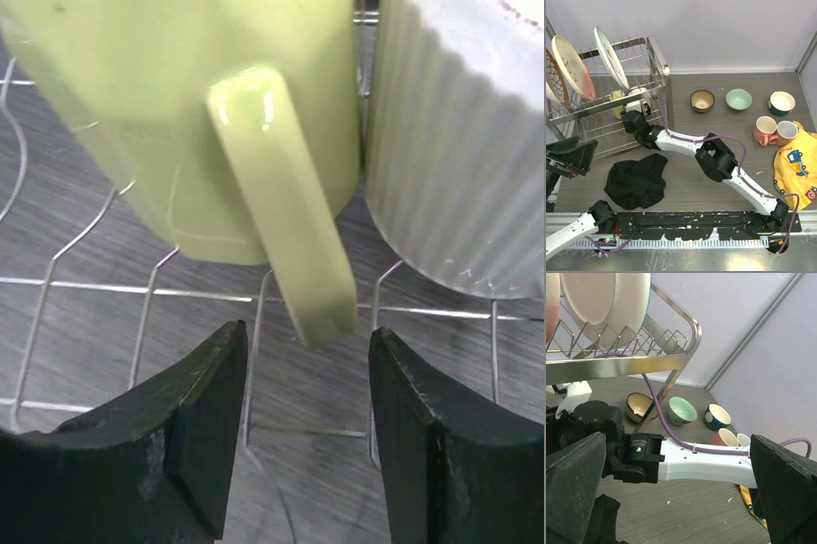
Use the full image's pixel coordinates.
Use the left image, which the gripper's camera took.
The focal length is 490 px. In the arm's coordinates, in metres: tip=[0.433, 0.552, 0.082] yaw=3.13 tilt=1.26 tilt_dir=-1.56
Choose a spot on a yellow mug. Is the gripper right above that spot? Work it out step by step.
Yellow mug: at (180, 112)
Spot straight below the gripper: (306, 337)
Error right in the image ≈ -0.017 m
Error up in the image ≈ 0.024 m
Image right, in the arm's axes = (cos(yaw), sin(yaw)) = (cos(3.13), sin(3.13)) = (-1.000, 0.012)
Image up, in the arm's axes = (-sin(yaw), cos(yaw)) = (-0.012, -1.000)
Move = error right × image right + error up × image up = -0.017 × (-1.000, 0.012) + 0.024 × (-0.012, -1.000) = (0.017, -0.024) m
New position = tip + move = (0.433, 0.552) + (0.017, -0.024) = (0.450, 0.528) m
Length of the move = √(0.017² + (-0.024)²) = 0.029 m
Lined up (within 0.02 m)? 0.029 ≥ 0.02, so no
